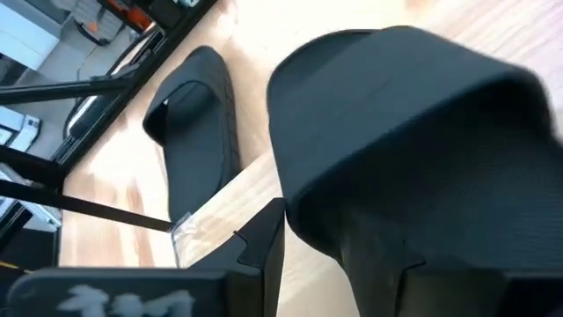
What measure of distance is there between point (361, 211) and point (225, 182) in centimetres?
17.4

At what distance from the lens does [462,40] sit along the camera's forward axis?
158mm

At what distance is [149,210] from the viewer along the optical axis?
0.333 m

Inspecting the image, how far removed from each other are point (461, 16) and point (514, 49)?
40mm

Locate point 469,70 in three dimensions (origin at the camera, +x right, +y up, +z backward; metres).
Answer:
(0.064, 0.030, -0.096)

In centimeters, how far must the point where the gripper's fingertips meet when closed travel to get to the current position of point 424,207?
5.3

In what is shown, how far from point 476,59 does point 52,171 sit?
2.106 ft

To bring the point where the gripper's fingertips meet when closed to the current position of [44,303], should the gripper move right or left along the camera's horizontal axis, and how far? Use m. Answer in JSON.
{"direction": "left", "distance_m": 0.040}

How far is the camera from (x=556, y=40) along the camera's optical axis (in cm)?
13.0

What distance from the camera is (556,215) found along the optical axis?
0.108 meters

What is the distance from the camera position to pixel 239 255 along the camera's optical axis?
0.202 feet

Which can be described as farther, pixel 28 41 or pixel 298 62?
pixel 28 41

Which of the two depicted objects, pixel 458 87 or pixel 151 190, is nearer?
pixel 458 87

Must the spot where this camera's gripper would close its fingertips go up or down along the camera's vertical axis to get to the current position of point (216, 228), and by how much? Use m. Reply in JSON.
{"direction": "down", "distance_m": 0.032}

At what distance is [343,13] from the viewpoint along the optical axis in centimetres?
28.2

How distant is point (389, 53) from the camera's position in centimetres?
12.2

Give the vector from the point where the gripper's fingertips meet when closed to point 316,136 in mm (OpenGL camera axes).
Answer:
(4, 28, -7)

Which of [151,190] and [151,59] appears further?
[151,59]

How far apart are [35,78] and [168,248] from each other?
6.243 meters

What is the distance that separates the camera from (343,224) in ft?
0.306

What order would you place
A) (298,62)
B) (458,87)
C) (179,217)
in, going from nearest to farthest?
(458,87), (298,62), (179,217)

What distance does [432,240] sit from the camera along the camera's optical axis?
0.386 feet

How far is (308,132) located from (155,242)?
255 mm

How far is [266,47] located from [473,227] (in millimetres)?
285

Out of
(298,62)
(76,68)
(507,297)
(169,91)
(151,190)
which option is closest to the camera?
(507,297)

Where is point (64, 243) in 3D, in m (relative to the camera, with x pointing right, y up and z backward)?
(-0.330, -0.127, -0.426)

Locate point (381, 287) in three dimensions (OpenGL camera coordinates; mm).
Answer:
(24, -31, -68)
